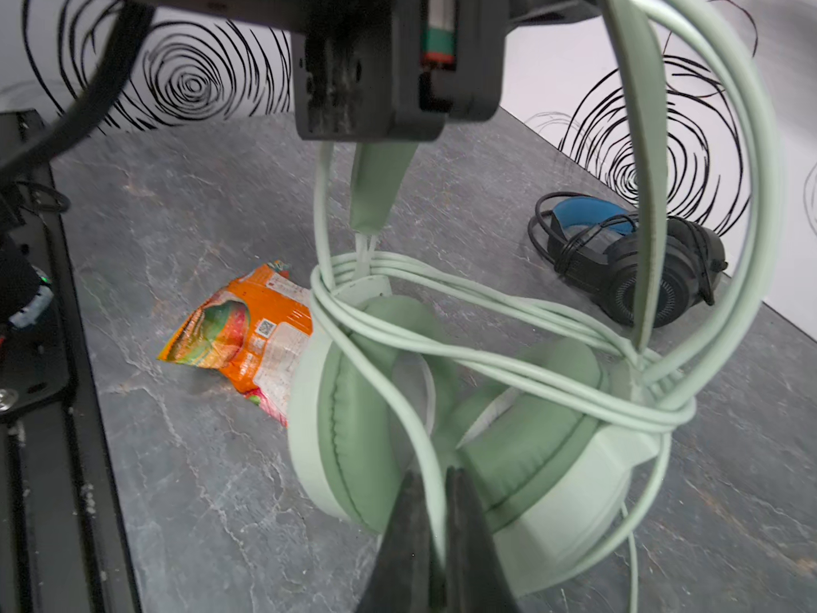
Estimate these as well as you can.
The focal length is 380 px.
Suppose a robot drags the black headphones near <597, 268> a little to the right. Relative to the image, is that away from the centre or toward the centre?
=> away from the centre
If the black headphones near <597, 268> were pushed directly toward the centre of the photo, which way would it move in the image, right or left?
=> left
